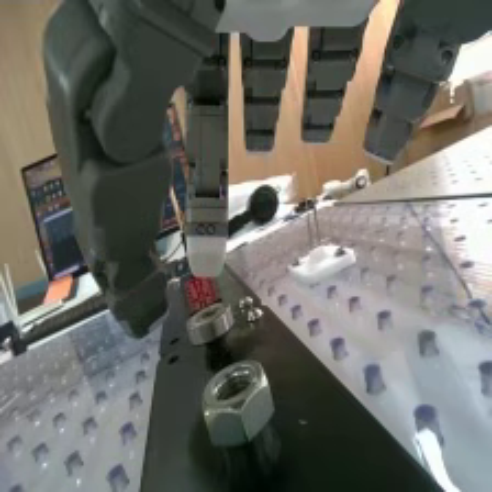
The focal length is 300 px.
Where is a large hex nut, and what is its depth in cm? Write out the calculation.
Location: (238, 403)
Endpoints: (205, 412), (271, 396)
Size in the image = sqrt((271 - 205)^2 + (412 - 396)^2) = 68 px
Real size ≈ 1.8 cm
Depth = focal length * real size / size in the image = 300 * 1.8 / 68 = 7.9 cm
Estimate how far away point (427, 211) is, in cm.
24.4
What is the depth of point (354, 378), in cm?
11.0
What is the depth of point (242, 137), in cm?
260.1
